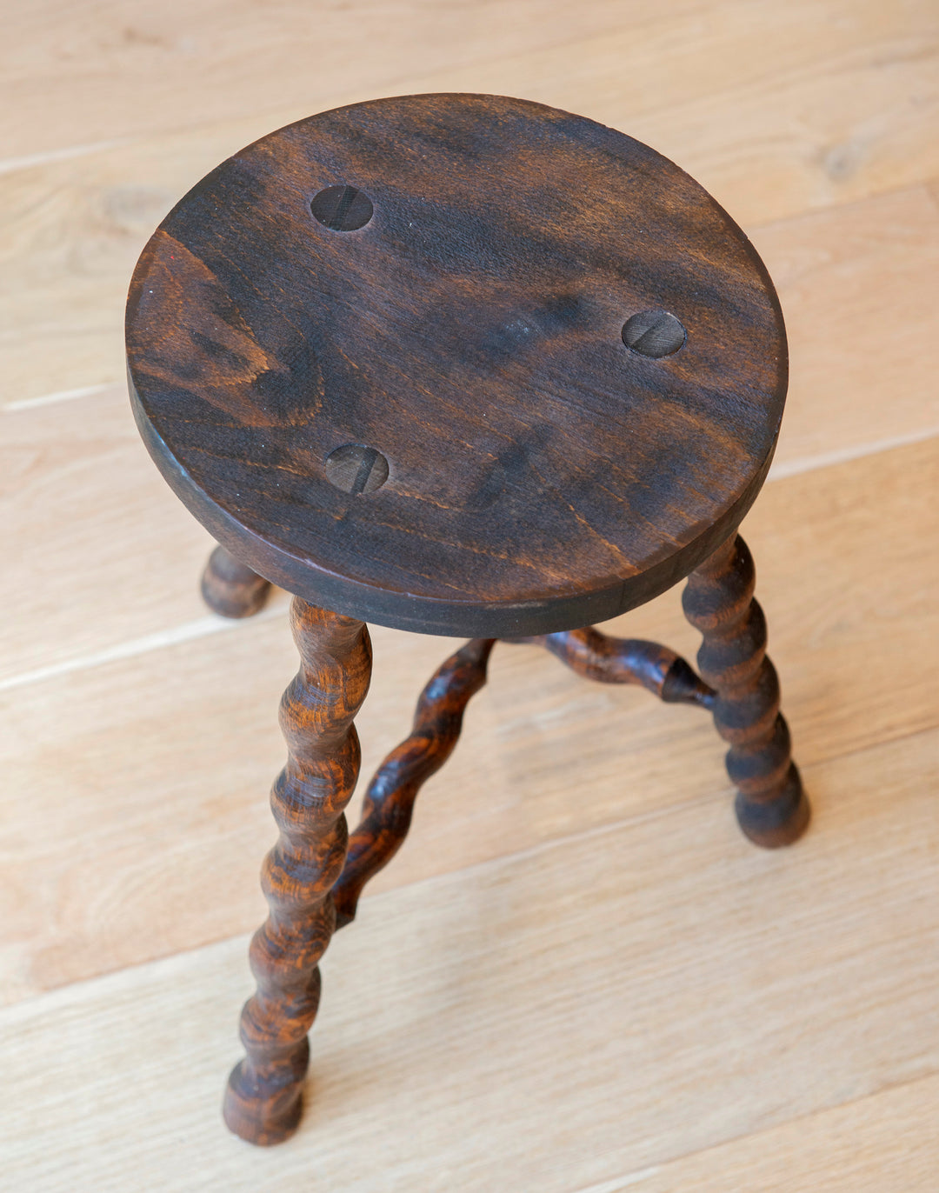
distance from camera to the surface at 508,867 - 138 centimeters
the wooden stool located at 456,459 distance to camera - 100 centimeters
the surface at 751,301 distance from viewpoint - 106 centimeters
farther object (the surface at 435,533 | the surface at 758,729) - the surface at 758,729
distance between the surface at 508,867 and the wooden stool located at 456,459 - 45 centimeters
